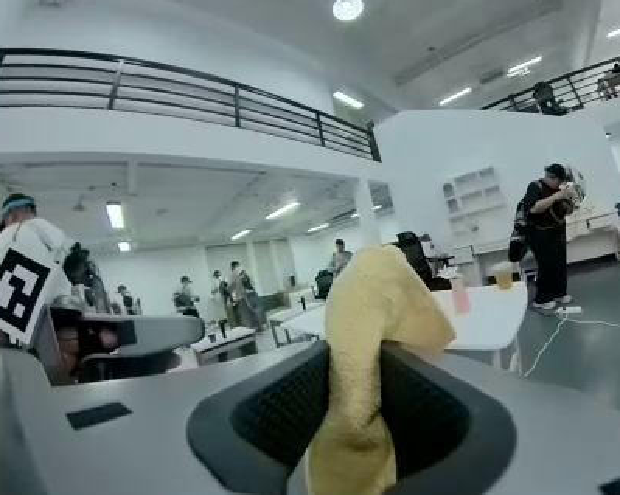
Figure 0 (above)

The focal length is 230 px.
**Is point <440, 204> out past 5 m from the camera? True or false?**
False

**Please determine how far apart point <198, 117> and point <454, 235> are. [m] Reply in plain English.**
approx 4.18 m

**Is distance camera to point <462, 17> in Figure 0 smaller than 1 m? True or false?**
False

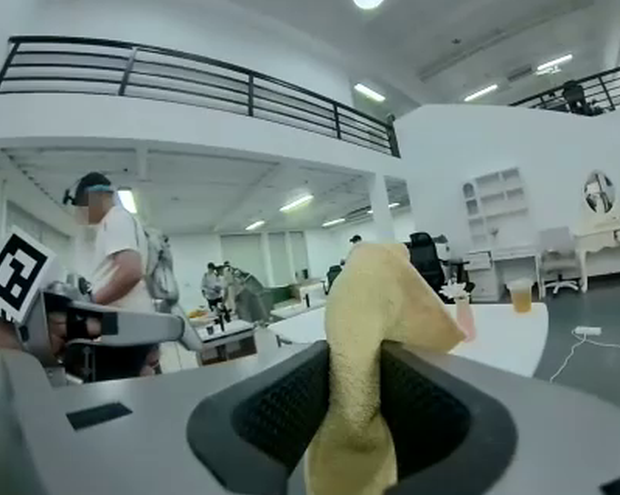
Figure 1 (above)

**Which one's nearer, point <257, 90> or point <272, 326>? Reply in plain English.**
I'd say point <272, 326>.

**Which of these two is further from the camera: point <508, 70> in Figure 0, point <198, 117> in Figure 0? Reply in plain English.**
Point <508, 70> in Figure 0, by depth.

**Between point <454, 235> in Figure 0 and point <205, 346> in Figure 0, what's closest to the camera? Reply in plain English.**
The nearer one is point <205, 346> in Figure 0.

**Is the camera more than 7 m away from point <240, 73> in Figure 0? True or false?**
False

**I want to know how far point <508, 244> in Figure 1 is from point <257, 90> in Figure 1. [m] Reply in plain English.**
I'd say 4.26 m.

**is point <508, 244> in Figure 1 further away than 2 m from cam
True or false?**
True

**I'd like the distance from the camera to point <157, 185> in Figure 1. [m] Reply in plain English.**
Somewhere near 3.21 m.

